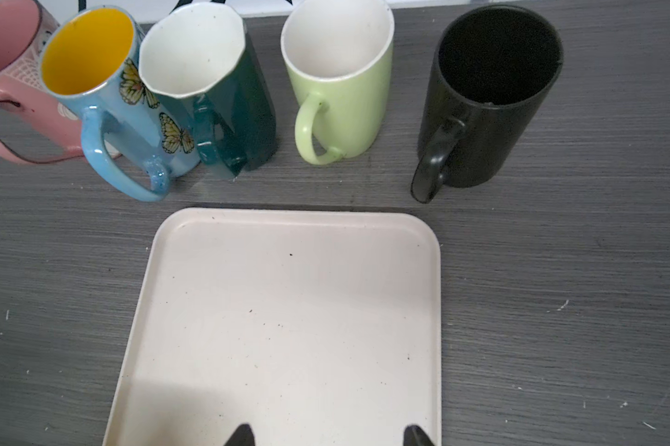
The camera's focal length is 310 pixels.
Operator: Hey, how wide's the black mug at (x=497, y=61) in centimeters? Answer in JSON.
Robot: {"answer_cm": 7.6}
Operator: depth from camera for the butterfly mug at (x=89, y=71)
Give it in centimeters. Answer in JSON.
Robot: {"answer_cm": 27.3}
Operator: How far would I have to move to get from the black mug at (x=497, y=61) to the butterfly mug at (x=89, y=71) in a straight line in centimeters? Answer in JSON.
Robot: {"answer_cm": 34.6}
